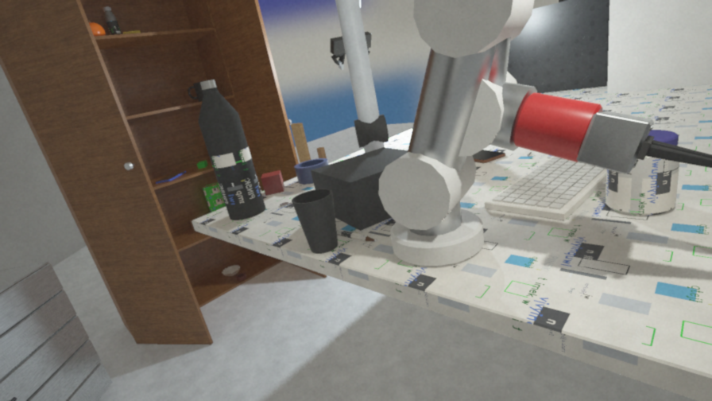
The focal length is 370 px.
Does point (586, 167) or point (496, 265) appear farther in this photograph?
point (586, 167)

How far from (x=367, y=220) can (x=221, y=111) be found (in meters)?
0.402

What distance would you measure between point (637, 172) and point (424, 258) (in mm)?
314

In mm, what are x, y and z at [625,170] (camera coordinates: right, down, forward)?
(266, -29, 364)

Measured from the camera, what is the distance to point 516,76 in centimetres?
186.0

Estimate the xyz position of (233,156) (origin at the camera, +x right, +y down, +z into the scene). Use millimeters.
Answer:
(-271, -97, 816)

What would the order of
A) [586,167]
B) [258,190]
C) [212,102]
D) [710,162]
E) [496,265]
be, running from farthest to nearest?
[258,190] > [212,102] > [586,167] > [496,265] > [710,162]

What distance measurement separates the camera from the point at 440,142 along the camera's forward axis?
45.8 centimetres

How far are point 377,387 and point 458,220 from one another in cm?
86.7

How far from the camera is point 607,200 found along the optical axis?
562mm

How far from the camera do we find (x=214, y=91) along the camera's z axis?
0.800 m

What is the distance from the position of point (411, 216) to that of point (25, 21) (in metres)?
1.459

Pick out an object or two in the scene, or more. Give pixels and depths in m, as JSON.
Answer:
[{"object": "pencil", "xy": [355, 235], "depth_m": 0.631}, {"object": "cup", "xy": [317, 219], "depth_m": 0.584}, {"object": "bottle", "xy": [230, 154], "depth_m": 0.813}]

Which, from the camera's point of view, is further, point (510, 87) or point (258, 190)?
point (258, 190)

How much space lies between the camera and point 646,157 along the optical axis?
1.620 feet

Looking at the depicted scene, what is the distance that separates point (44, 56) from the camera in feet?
4.008

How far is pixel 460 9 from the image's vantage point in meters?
0.374

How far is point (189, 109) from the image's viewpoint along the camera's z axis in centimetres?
194.3
